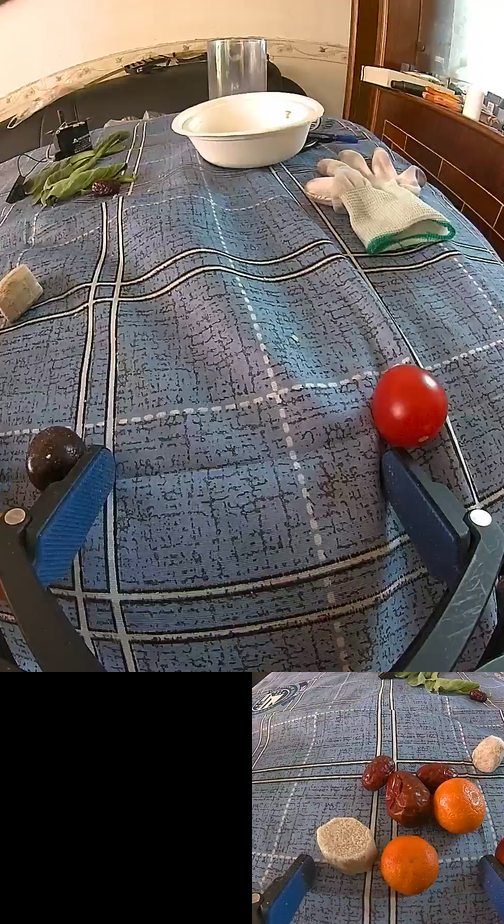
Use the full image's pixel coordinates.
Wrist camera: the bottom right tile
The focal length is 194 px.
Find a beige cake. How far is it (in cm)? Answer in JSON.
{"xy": [348, 845], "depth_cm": 9.8}
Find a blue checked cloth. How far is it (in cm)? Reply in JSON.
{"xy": [322, 745], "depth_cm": 18.2}
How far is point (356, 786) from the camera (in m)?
0.150
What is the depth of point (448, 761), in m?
0.167
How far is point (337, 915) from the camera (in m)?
0.093
